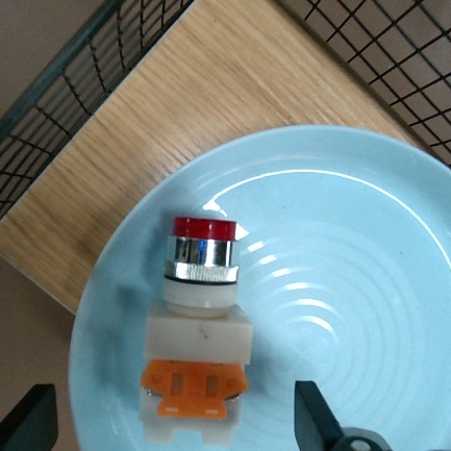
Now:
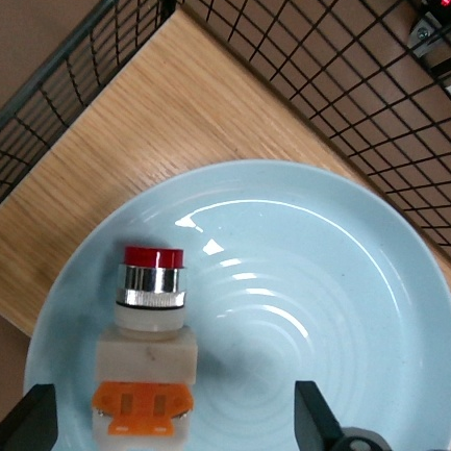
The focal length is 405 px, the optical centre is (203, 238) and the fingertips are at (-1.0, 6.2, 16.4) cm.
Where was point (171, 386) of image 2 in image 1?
[224, 366]
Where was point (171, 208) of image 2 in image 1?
[221, 178]
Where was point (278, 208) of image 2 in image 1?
[334, 180]
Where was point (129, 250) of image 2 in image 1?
[179, 221]
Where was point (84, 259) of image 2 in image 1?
[130, 231]
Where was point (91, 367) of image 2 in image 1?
[139, 344]
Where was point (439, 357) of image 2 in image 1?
out of view
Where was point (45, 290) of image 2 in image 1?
[88, 263]
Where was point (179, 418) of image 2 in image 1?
[232, 400]
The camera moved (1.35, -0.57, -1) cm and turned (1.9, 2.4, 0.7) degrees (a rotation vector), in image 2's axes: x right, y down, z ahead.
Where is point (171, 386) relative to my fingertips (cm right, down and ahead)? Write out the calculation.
Match in image 1: (224, 366)
Lens distortion: small
Without the rotation = (224, 366) rotated by (-1.9, -2.4, -0.7) degrees = (209, 381)
Parallax in x = 209 - 171 = 38 px
Pixels from centre = 209 - 203 = 6 px
Depth = (focal length × move right - pixels from centre × move ahead) / parallax = (405 × 1.35 - 6 × (-1)) / 38 = (546.75 - (-6)) / 38 = 552.75 / 38 = 14.5 cm
Right of the camera = (x - centre x) × depth / focal length = (171 - 203) × 14.5 / 405 = -1.1 cm
Down from the camera = (y - centre y) × depth / focal length = (386 - 238) × 14.5 / 405 = 5.3 cm
From the fingertips = (right, down, depth) - fingertips = (-1.1, 5.3, 14.5) - (-1.0, 6.2, 16.4) = (-0.1, -0.9, -1.9) cm
Between the fingers? maybe
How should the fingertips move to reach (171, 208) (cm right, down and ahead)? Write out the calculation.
Match in image 1: (221, 178)
Lens distortion: small
Without the rotation = (221, 178) rotated by (-1.9, -2.4, -0.7) degrees = (203, 192)
Parallax in x = 203 - 171 = 32 px
Pixels from centre = 203 - 203 = 0 px
Depth = (focal length × move right - pixels from centre × move ahead) / parallax = (405 × 1.35 - 0 × (-1)) / 32 = (546.75 - 0) / 32 = 546.75 / 32 = 17.1 cm
Right of the camera = (x - centre x) × depth / focal length = (171 - 203) × 17.1 / 405 = -1.4 cm
Down from the camera = (y - centre y) × depth / focal length = (208 - 238) × 17.1 / 405 = -1.3 cm
From the fingertips = (right, down, depth) - fingertips = (-1.4, -1.3, 17.1) - (-1.0, 6.2, 16.4) = (-0.4, -7.5, 0.7) cm
Between the fingers? no
